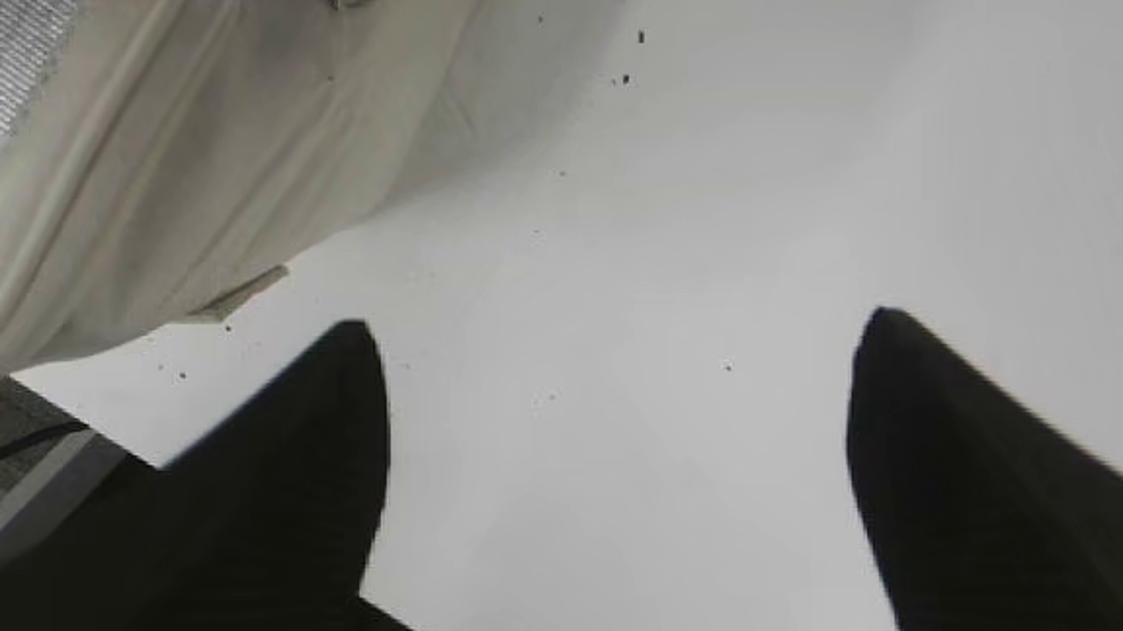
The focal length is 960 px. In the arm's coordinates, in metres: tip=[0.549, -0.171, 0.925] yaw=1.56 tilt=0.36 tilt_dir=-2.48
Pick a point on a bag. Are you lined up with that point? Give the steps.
Bag: pixel (198, 135)
Spot straight below the gripper: (731, 213)
Offset right in the picture ≈ -0.090 m
Offset up in the picture ≈ 0.028 m
Picture right, in the arm's axes = (cos(yaw), sin(yaw)) = (cos(1.56), sin(1.56)) = (0.011, 1.000)
Picture up, in the arm's axes = (-sin(yaw), cos(yaw)) = (-1.000, 0.011)
Move = offset right × picture right + offset up × picture up = -0.090 × (0.011, 1.000) + 0.028 × (-1.000, 0.011) = (-0.029, -0.090) m
Goal = tip + move = (0.549, -0.171) + (-0.029, -0.090) = (0.520, -0.261) m
Distance to move = √((-0.029)² + (-0.090)²) = 0.095 m
Lined up (within 0.02 m)? 0.095 ≥ 0.02, so no
